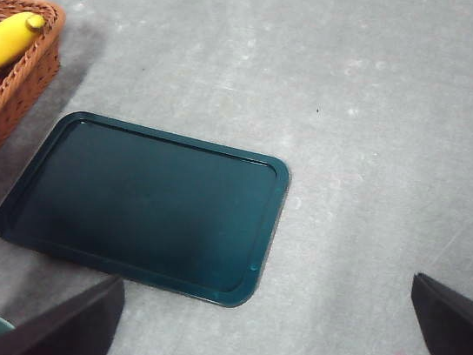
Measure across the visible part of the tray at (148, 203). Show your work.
Actual size ≈ 27.3 cm
Edge pixels: (26, 168), (272, 238)
Size in the image = √((272 - 26)² + (238 - 168)²) = 256 px
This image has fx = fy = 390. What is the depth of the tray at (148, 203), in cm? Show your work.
Distance from the camera = focal length · actual size / size in the image = 390 · 27.3 / 256 = 41.6 cm
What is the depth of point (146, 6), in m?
0.560
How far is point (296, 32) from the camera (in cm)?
53.1
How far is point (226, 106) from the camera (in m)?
0.468
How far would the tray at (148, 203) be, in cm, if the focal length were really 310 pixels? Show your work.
Distance from the camera = focal length · actual size / size in the image = 310 · 27.3 / 256 = 33.1 cm
